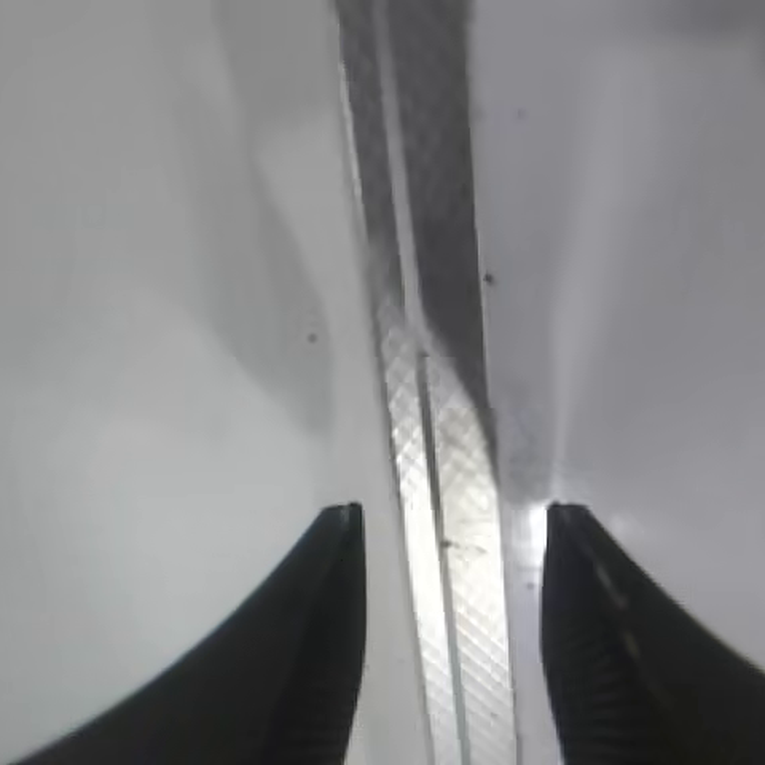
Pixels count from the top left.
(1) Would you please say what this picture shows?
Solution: A close-up of a long, narrow, silvery-grey strip with a fine textured pattern running between pale surfaces, with two dark gripper fingers at the bottom.
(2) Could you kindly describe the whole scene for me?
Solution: A textured, silvery-grey strip with a thin line along it runs from the top of the view to the bottom, with pale, smooth surfaces on both sides. Shadows and bright reflections fall across the scene, and a few small dark specks are visible. Two dark gripper fingers reach in from the lower left and lower right.
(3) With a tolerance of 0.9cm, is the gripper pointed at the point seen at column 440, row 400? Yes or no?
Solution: No.
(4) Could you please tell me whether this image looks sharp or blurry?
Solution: Rather soft and blurry.
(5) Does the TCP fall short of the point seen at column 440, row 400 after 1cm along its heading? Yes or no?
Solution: Yes.
